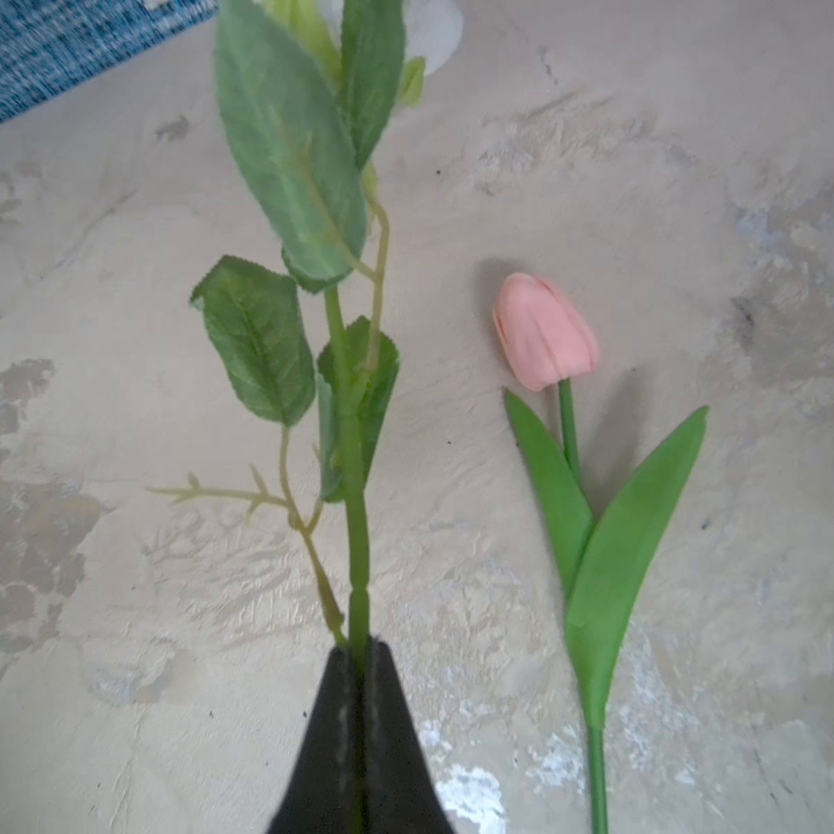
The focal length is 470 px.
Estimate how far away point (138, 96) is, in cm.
30.1
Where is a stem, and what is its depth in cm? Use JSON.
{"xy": [595, 734], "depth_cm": 17.1}
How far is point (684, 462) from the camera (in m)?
0.16
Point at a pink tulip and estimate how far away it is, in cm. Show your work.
Pixel: (548, 340)
Edges: (523, 273), (562, 379)
Apparent span = sqrt((562 - 523)**2 + (379 - 273)**2) = 113 px
Physical span ~ 4.2 cm
Depth = focal length * physical span / apparent span = 470 * 4.2 / 113 = 17.5 cm
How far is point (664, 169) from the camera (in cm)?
21.7
